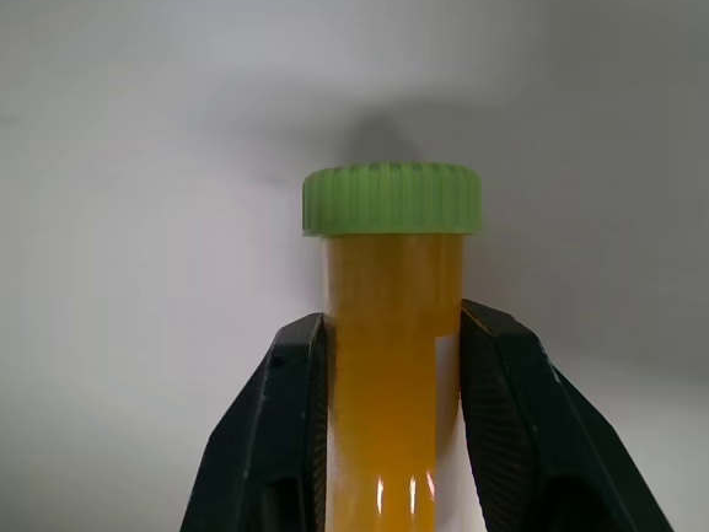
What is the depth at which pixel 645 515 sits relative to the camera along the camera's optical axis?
57 mm

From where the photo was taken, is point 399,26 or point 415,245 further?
point 399,26

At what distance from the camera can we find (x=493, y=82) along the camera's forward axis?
0.342ft

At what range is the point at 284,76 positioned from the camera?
0.376 ft

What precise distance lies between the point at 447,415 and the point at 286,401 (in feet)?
0.116

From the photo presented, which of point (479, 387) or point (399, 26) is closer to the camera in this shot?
point (479, 387)

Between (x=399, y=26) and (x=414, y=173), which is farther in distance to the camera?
(x=399, y=26)

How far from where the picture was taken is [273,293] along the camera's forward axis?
0.379 ft

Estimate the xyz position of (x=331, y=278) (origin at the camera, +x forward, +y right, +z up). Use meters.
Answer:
(0.088, -0.004, -0.002)

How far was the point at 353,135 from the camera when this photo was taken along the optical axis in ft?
0.365

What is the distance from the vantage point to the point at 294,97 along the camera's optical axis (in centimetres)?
11.4

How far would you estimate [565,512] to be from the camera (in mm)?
61

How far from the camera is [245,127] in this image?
0.384 ft

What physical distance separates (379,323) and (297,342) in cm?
1.5

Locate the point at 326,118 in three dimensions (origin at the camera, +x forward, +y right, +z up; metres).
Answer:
(0.113, -0.007, 0.034)

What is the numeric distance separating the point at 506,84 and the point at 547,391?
0.219ft

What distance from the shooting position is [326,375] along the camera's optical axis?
0.288ft

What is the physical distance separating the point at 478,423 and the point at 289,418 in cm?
3.5

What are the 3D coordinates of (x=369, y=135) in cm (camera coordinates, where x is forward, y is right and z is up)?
(11.1, 0.3, 2.9)

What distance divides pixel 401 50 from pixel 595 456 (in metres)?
0.088
